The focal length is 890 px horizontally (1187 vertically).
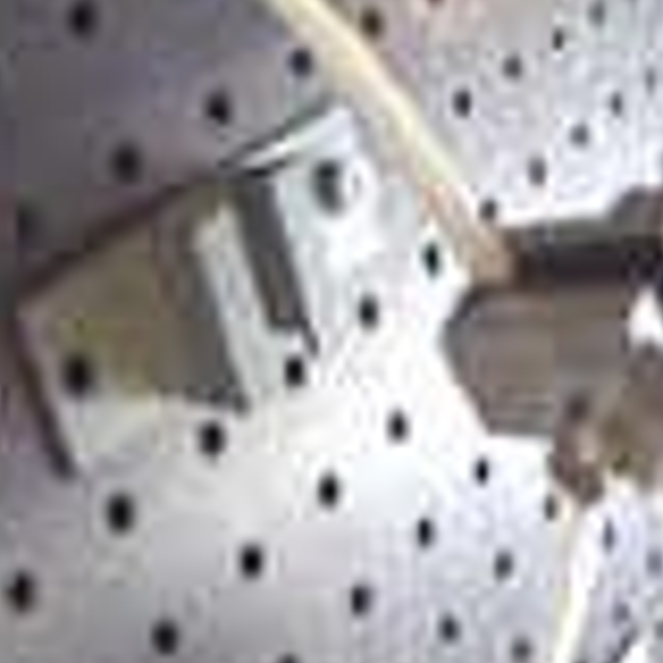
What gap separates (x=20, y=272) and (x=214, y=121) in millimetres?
57

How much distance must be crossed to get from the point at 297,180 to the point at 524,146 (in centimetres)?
11.1

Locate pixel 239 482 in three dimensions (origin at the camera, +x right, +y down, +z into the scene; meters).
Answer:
(-0.021, 0.026, 0.204)

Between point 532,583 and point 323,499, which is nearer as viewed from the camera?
point 323,499

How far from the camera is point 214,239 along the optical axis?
0.541 feet

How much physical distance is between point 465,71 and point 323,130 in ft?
0.189

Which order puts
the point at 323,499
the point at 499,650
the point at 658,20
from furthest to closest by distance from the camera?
the point at 658,20 → the point at 499,650 → the point at 323,499

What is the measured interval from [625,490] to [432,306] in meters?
0.111

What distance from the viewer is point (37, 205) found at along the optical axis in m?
0.172

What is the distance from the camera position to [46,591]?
175mm

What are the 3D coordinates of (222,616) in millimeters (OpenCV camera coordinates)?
(-25, 50, 202)

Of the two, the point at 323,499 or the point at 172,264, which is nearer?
the point at 172,264

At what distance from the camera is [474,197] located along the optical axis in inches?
9.88

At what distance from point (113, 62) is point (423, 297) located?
9.9cm

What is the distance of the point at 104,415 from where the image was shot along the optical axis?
179 millimetres

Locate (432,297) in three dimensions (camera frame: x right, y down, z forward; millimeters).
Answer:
(28, -7, 241)

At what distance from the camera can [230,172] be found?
0.194 metres

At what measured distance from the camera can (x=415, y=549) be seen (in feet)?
0.788

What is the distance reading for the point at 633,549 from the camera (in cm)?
31.0

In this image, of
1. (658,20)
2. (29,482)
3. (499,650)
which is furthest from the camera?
(658,20)

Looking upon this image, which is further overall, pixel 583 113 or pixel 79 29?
pixel 583 113

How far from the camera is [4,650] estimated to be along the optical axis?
6.66 inches

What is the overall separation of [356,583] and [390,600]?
0.42 inches
